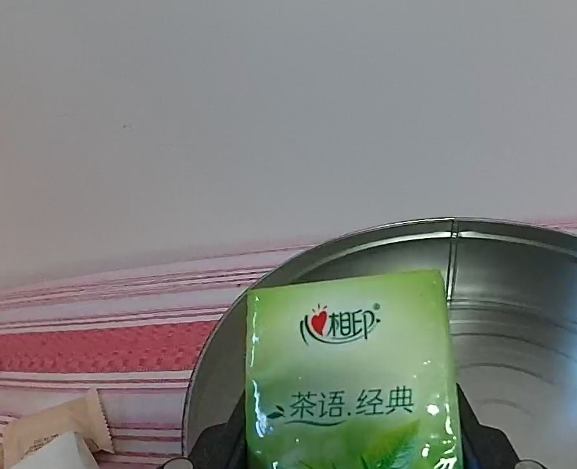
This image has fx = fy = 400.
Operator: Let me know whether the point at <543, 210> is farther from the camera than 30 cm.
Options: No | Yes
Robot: Yes
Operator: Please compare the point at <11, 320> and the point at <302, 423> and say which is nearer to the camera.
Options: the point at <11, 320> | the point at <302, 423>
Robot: the point at <302, 423>
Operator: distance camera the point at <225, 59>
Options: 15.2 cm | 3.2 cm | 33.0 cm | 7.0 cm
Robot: 33.0 cm
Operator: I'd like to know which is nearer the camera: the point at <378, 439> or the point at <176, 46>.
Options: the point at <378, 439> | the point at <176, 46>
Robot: the point at <378, 439>
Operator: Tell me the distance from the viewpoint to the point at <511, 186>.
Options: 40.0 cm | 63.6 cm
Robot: 40.0 cm
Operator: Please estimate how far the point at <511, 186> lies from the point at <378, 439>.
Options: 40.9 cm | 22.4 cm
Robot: 40.9 cm
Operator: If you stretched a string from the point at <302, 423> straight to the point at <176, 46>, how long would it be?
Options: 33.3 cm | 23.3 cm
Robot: 33.3 cm
